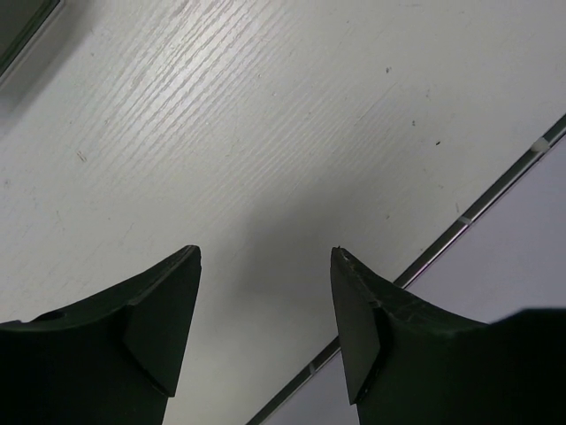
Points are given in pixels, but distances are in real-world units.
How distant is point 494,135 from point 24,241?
0.30 meters

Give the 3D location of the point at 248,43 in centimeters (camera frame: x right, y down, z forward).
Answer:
(-1.6, -9.6, 19.4)

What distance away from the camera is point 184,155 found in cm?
20.7

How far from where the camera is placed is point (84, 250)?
0.22 meters

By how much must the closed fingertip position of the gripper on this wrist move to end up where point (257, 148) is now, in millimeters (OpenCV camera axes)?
(-6, -57, 59)

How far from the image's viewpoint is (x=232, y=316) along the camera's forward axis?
0.24 metres

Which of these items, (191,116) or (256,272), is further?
(256,272)

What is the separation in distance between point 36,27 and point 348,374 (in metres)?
0.23

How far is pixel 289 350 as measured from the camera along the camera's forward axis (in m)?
0.24

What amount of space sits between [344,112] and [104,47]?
140mm

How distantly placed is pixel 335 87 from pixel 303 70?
0.069ft

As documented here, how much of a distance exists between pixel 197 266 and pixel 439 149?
0.535 ft

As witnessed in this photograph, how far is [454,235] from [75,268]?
24.8 cm

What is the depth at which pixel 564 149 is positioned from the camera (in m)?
0.22

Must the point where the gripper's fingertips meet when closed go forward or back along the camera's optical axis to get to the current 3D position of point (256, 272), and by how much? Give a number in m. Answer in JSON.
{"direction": "forward", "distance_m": 0.079}

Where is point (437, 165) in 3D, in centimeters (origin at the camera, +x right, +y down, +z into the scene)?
(10.1, -3.2, 21.7)

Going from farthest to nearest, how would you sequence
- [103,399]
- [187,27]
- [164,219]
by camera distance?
[164,219] > [187,27] > [103,399]

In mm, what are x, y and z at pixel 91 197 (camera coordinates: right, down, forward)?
(-113, -11, 211)

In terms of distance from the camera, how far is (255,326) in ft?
0.78

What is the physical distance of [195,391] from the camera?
24.9 centimetres

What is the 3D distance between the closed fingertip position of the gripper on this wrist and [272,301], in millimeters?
94

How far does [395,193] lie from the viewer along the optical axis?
0.22m

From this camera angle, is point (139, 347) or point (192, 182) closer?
point (139, 347)

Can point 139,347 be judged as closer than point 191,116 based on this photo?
Yes

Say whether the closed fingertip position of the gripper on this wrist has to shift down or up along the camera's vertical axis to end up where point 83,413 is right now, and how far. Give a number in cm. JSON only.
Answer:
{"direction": "down", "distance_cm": 2.2}

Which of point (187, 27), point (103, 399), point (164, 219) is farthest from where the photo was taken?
point (164, 219)

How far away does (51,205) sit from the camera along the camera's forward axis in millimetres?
211
